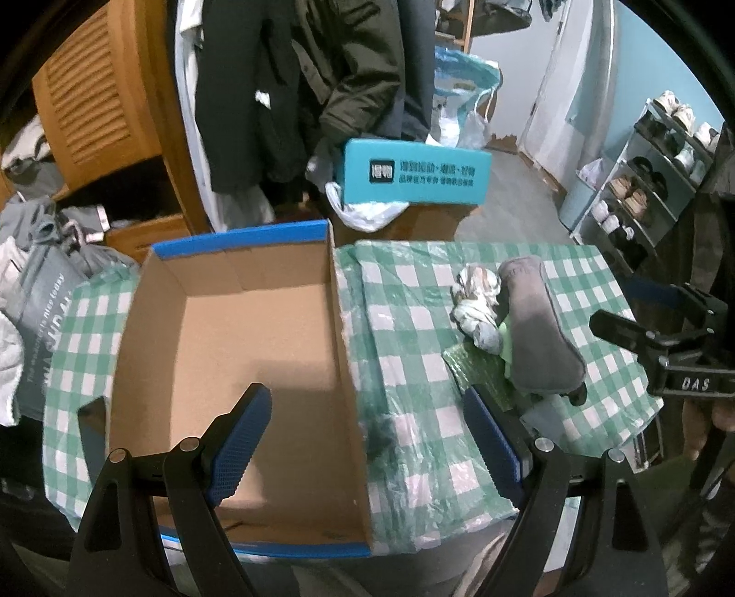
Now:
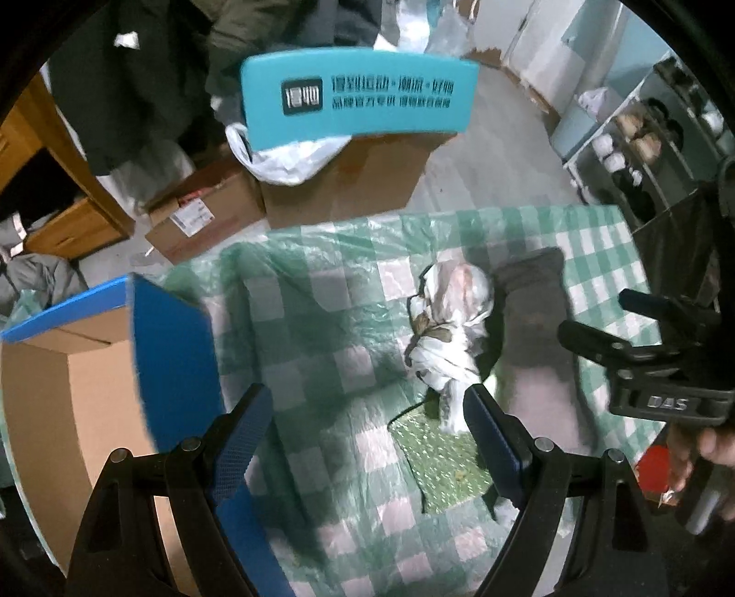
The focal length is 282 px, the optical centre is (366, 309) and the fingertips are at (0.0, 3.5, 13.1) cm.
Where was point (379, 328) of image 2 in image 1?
[434, 299]
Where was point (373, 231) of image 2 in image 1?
[430, 248]
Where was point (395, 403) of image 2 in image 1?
[445, 341]
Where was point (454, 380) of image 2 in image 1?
[481, 321]
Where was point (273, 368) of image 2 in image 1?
[375, 306]
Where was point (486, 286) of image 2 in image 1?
[495, 279]
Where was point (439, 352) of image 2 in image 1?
[470, 305]
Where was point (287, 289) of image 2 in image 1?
[383, 270]
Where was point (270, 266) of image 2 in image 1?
[374, 257]
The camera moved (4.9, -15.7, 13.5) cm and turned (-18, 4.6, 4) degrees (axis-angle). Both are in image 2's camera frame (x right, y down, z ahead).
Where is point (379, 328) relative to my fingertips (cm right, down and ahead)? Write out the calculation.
Same point in image 1: (434, 299)
Lens distortion: small
Corrected for the turn = (434, 299) rotated by (18, -4.6, -4) degrees = (410, 203)
Disparity in y = 203 - 328 = -125 px
Pixels from centre = 203 - 309 = -106 px
Depth = (focal length * move down - pixels from centre * move ahead) / disparity = (282 * (-15.7) - (-106) * 13.5) / (-125) = (-4427.4 - (-1431)) / (-125) = -2996.4 / (-125) = 24.0 cm
Right of the camera = (x - centre x) * depth / focal length = (379 - 366) * 24.0 / 282 = 1.1 cm
Down from the camera = (y - centre y) * depth / focal length = (328 - 309) * 24.0 / 282 = 1.6 cm
Offset = (right, down, depth) - fingertips = (1.1, 1.6, 24.0) - (0.0, 3.5, 13.1) = (1.1, -1.9, 10.9) cm
If I closed now, would that point be between the fingertips? no
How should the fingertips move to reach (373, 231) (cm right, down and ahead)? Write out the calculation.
Same point in image 1: (430, 248)
Lens distortion: small
Corrected for the turn = (430, 248) rotated by (18, -4.6, -4) degrees = (405, 142)
Disparity in y = 142 - 231 = -89 px
Pixels from centre = 142 - 309 = -167 px
Depth = (focal length * move down - pixels from centre * move ahead) / disparity = (282 * (-15.7) - (-167) * 13.5) / (-89) = (-4427.4 - (-2254.5)) / (-89) = -2172.9 / (-89) = 24.4 cm
Right of the camera: about 0.7 cm
Down from the camera: about -6.9 cm
Offset = (right, down, depth) - fingertips = (0.7, -6.9, 24.4) - (0.0, 3.5, 13.1) = (0.7, -10.4, 11.3) cm
If I closed now, would that point be between the fingertips? no
